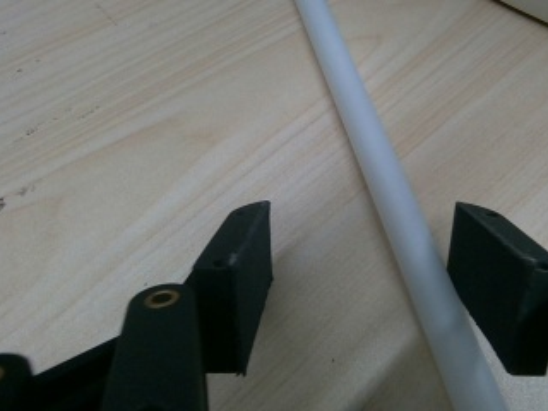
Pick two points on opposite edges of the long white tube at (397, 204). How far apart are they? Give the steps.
Actual size ~ 1.2 cm
Opposite edges: (379, 213), (413, 198)
Apparent size = sqrt((413 - 379)**2 + (213 - 198)**2) = 37 px
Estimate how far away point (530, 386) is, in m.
0.088
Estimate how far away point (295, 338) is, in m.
0.100
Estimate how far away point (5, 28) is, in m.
0.156
